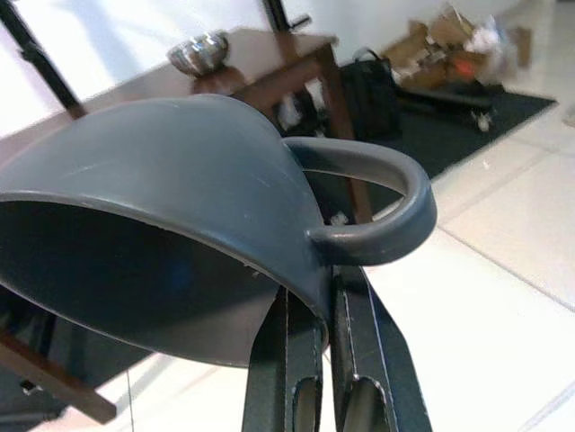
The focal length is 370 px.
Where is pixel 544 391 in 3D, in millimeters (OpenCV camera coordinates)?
(487, 339, 689)

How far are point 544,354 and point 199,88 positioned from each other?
920mm

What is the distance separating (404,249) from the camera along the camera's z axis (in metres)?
0.067

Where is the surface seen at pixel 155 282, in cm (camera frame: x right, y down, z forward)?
(-4.6, 2.3, 12.5)

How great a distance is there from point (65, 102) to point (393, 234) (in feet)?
4.924

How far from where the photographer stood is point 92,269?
10.8 centimetres

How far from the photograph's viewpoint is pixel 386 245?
2.63 inches

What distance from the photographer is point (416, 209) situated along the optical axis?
0.066 m

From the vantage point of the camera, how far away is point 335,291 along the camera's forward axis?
0.250 feet

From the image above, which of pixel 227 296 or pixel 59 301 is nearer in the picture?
pixel 59 301

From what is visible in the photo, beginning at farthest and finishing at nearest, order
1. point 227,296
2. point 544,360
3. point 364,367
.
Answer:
point 544,360 → point 227,296 → point 364,367

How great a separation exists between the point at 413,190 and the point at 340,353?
0.109ft

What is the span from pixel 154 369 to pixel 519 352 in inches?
36.93

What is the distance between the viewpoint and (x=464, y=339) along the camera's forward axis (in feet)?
2.681

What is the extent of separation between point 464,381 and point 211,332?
80.0cm

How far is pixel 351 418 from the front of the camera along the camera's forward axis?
0.061 m

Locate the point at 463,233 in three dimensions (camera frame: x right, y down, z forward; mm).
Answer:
(503, 57, 1052)

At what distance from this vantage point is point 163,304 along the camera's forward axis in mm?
125

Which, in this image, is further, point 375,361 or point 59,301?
point 59,301

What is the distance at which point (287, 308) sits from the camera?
7.3 cm

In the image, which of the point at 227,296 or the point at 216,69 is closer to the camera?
the point at 227,296

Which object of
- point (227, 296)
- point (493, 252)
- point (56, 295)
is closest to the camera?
point (56, 295)

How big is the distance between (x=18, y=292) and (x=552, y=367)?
90.4 centimetres
